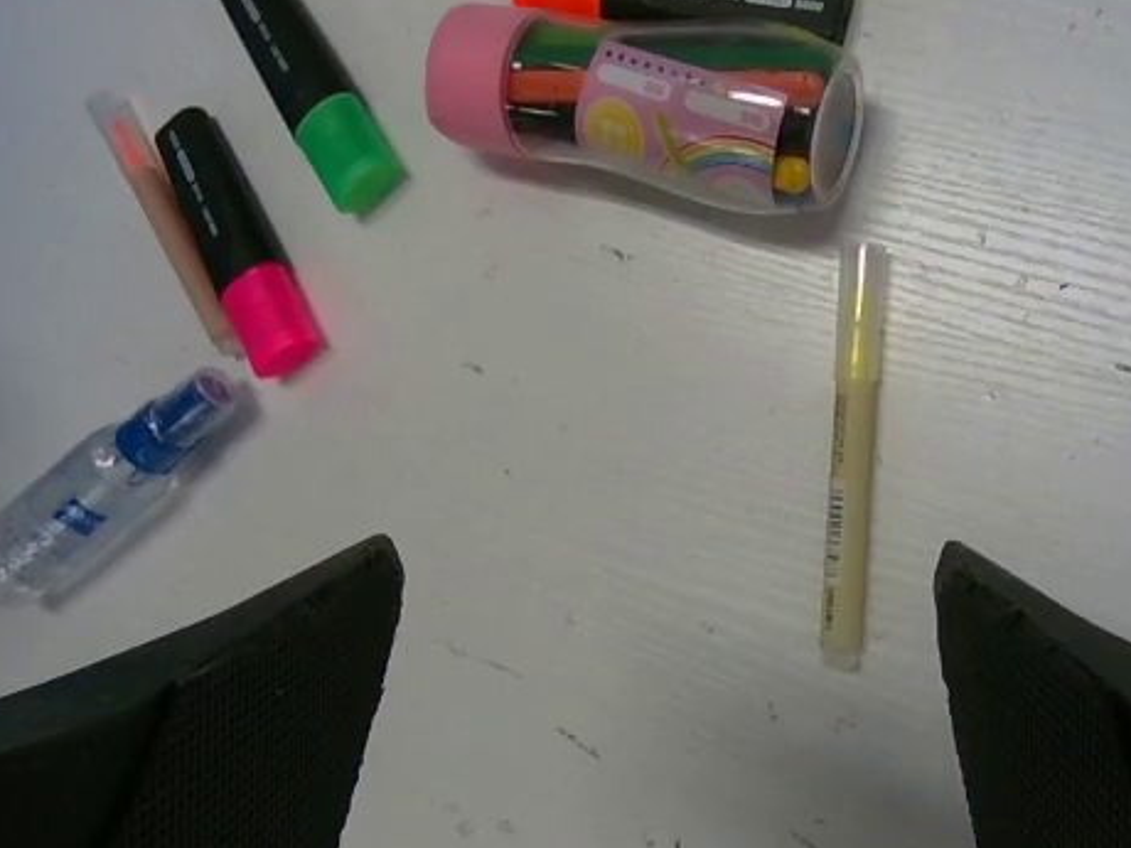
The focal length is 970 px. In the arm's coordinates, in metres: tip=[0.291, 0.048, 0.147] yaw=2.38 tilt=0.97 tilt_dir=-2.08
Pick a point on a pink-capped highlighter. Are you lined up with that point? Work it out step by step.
Pink-capped highlighter: pixel (239, 244)
Going straight down, the gripper lands at: (837, 531)
Gap right in the picture ~ -0.209 m
Gap up in the picture ~ 0.094 m
Picture right, in the arm's axes = (cos(yaw), sin(yaw)) = (cos(2.38), sin(2.38)) = (-0.724, 0.690)
Picture up, in the arm's axes = (-sin(yaw), cos(yaw)) = (-0.690, -0.724)
Move = gap right * picture right + gap up * picture up = -0.209 * (-0.724, 0.690) + 0.094 * (-0.690, -0.724) = (0.086, -0.212) m
Goal = tip + move = (0.291, 0.048) + (0.086, -0.212) = (0.377, -0.164) m
Length of the move = sqrt(0.086**2 + (-0.212)**2) = 0.229 m
Lined up (within 0.02 m)? 0.229 >= 0.02, so no
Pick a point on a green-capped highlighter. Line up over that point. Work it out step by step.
Green-capped highlighter: pixel (357, 168)
Going straight down, the gripper lands at: (837, 531)
Gap right in the picture ~ -0.159 m
Gap up in the picture ~ 0.116 m
Picture right, in the arm's axes = (cos(yaw), sin(yaw)) = (cos(2.38), sin(2.38)) = (-0.724, 0.690)
Picture up, in the arm's axes = (-sin(yaw), cos(yaw)) = (-0.690, -0.724)
Move = gap right * picture right + gap up * picture up = -0.159 * (-0.724, 0.690) + 0.116 * (-0.690, -0.724) = (0.035, -0.194) m
Goal = tip + move = (0.291, 0.048) + (0.035, -0.194) = (0.326, -0.146) m
Length of the move = sqrt(0.035**2 + (-0.194)**2) = 0.197 m
Lined up before the move (within 0.02 m)? 0.197 >= 0.02, so no
